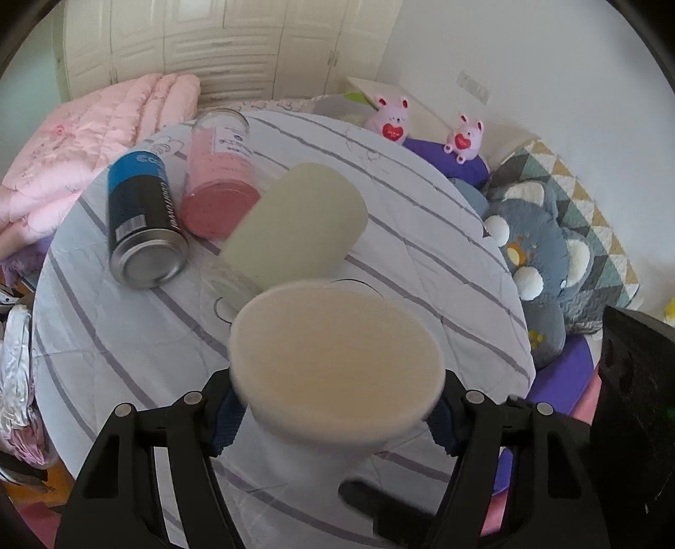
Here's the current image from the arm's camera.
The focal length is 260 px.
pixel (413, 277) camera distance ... 0.23 metres
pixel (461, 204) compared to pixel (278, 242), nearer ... pixel (278, 242)
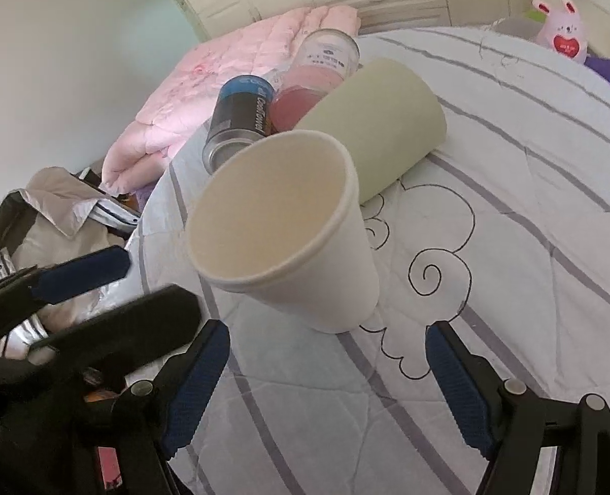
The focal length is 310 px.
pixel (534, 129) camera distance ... 0.18 metres
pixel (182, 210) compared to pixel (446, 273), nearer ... pixel (446, 273)
